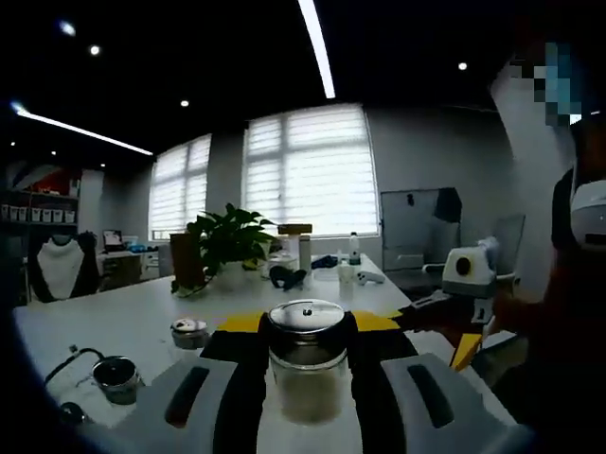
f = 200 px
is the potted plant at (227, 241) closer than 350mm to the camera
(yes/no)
no

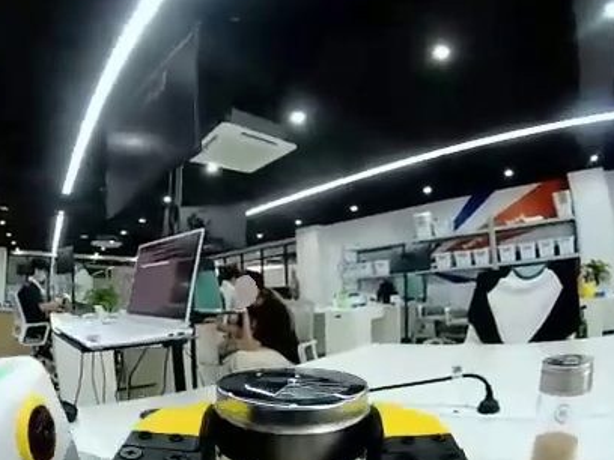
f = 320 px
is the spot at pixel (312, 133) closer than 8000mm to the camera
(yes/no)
yes

